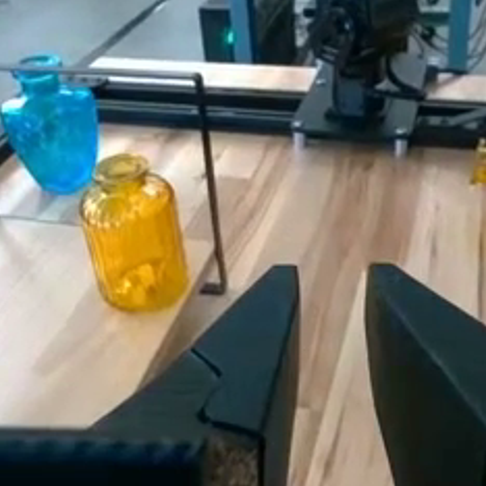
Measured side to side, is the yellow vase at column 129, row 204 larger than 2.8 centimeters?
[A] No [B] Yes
B
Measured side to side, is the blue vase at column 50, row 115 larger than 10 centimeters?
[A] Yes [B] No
B
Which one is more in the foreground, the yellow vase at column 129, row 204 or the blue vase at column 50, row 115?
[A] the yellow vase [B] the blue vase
A
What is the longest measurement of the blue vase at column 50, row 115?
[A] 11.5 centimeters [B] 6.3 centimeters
A
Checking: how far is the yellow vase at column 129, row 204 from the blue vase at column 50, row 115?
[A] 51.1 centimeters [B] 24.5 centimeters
B
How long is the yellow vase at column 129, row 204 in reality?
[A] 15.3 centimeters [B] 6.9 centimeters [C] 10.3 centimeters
C
